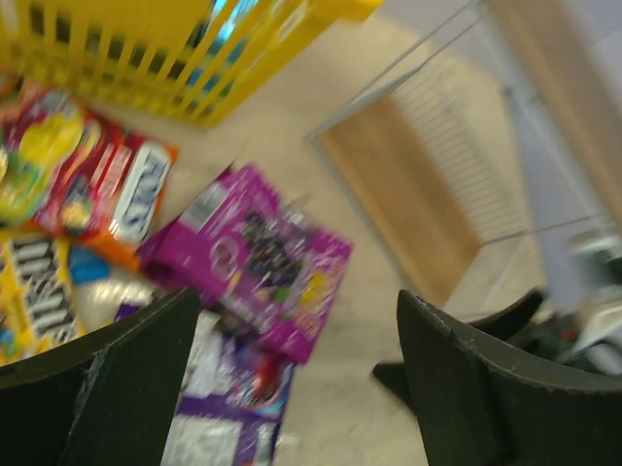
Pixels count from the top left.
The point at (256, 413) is 0.040 m above the table.
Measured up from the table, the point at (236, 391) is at 0.040 m.
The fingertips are 0.239 m off the table.
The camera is 0.371 m above the table.
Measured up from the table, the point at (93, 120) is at 0.053 m.
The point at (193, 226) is 0.059 m above the table.
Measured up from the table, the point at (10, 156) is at 0.067 m.
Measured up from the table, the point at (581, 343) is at 0.255 m.
